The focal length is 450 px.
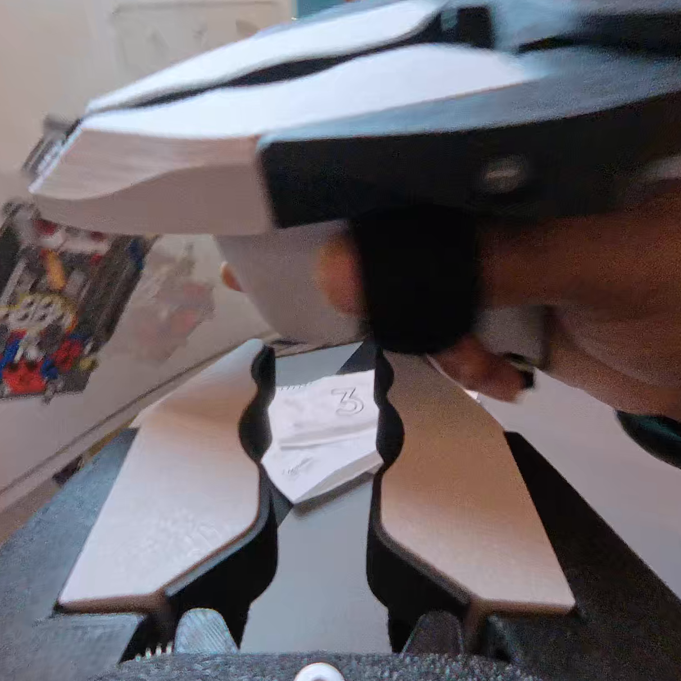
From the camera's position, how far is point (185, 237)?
168mm

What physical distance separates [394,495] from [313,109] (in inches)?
2.54

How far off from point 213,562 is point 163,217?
0.060 meters

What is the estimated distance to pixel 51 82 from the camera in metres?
0.126

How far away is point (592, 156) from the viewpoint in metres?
0.064

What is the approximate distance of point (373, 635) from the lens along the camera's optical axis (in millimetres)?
251

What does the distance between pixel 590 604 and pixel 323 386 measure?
0.387 m

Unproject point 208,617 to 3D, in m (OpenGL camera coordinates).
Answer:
(-0.017, -0.036, -0.055)

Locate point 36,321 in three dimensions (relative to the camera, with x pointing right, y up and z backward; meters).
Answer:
(-0.089, 0.005, -0.130)

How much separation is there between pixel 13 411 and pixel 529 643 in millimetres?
140

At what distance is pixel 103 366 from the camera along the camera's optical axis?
147mm

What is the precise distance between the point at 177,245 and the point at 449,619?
0.490 feet

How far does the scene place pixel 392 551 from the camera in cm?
6.6

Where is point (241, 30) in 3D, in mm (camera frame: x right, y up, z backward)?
(-34, 105, -165)

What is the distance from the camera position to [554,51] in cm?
7.8

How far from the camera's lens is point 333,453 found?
358mm

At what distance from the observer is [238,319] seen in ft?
0.629

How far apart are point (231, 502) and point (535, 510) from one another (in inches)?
2.01
